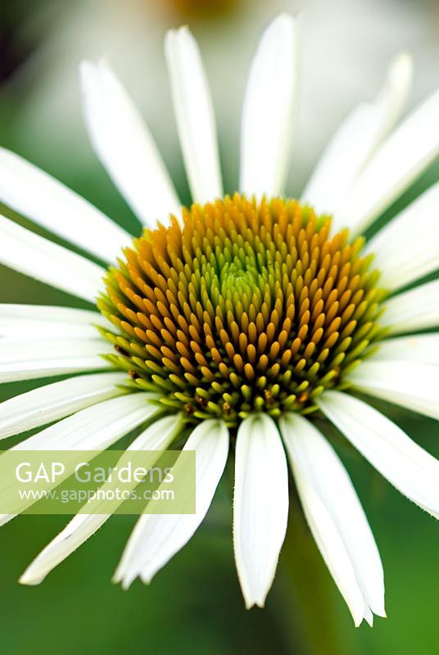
Prompt: The white petal located at (336,517) is how far from the camera?
(A) 22.9 cm
(B) 15.2 cm
(C) 10.1 cm
Response: (B)

